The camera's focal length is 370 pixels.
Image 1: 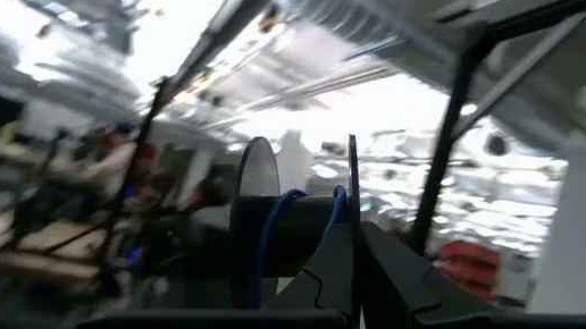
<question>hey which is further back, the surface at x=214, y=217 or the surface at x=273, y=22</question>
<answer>surface at x=273, y=22</answer>
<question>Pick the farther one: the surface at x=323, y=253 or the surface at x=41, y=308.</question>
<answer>surface at x=41, y=308</answer>
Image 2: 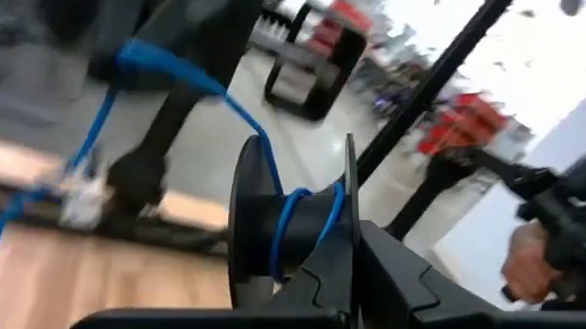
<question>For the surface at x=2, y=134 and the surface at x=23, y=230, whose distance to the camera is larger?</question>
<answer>surface at x=2, y=134</answer>
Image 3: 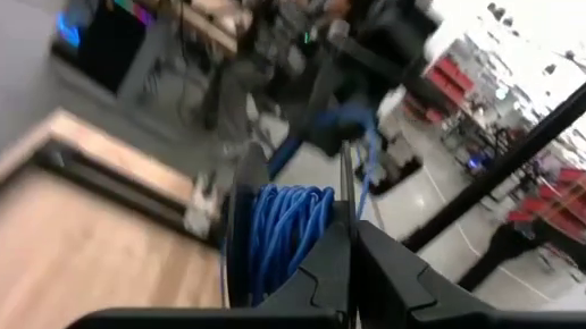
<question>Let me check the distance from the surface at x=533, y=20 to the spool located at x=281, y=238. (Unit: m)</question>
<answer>6.02</answer>
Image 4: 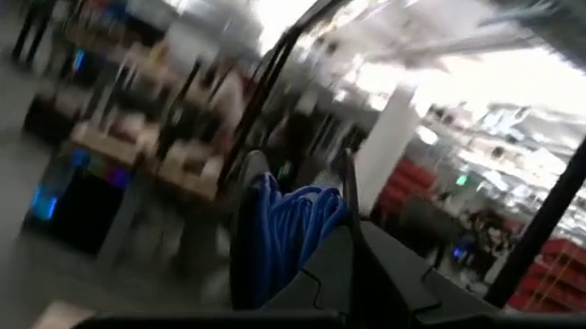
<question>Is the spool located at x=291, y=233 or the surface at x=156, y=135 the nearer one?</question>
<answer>spool located at x=291, y=233</answer>
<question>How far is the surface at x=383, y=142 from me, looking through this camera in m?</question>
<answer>5.58</answer>
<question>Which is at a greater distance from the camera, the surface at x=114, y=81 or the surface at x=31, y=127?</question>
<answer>surface at x=114, y=81</answer>
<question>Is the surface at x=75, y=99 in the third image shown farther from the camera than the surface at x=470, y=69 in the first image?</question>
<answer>Yes.</answer>
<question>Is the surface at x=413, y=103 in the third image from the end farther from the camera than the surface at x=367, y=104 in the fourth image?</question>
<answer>No.</answer>
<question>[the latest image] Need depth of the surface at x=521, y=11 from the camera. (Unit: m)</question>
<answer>2.45</answer>
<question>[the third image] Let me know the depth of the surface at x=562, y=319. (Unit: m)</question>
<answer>0.03</answer>
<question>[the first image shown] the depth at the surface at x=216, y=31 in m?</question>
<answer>2.57</answer>
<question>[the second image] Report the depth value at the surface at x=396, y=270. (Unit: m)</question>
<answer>0.07</answer>
